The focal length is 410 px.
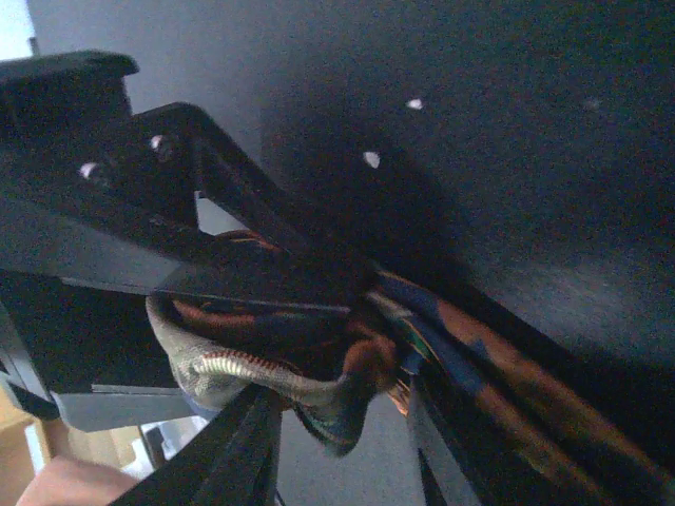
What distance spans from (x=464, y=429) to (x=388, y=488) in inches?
3.46

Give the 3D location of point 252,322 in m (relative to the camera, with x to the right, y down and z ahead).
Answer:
(-0.017, 0.014, 0.088)

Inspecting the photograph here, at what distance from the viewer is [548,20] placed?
58mm

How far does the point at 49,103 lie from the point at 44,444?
297.3 centimetres

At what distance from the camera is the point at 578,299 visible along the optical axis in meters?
0.067

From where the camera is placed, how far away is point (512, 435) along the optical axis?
0.073 m

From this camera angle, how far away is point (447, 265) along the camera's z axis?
0.087 meters

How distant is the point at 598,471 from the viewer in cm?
6.7

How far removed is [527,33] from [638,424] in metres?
0.063

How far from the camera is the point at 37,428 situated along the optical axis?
2.418 metres

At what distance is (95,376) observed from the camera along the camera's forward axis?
0.113m

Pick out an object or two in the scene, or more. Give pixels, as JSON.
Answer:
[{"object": "patterned tie", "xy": [274, 364]}]

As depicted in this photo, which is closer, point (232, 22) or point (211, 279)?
point (211, 279)

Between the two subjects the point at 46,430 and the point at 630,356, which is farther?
the point at 46,430

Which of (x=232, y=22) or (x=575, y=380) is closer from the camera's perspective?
(x=575, y=380)

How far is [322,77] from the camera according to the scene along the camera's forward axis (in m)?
0.100

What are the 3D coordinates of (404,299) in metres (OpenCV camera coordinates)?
(0.015, 0.010, 0.090)
